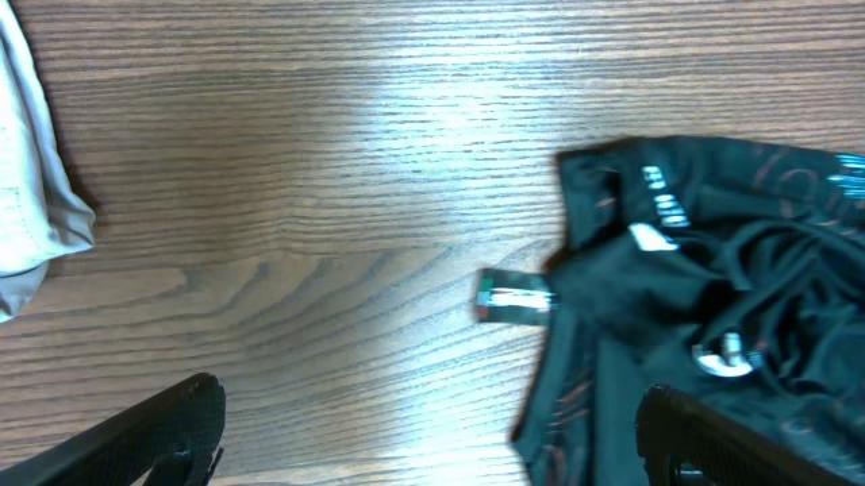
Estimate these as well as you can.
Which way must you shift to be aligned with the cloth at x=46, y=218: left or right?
left
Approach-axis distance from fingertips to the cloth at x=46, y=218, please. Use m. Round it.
0.09
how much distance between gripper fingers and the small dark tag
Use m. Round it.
0.16
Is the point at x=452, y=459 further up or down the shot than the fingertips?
down
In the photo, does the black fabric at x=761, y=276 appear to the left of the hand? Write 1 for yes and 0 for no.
0
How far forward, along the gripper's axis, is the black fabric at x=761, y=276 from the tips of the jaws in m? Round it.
0.15
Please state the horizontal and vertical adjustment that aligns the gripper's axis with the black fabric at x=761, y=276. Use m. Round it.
right: 0.19 / down: 0.05
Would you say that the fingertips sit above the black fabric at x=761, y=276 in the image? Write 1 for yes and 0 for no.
0
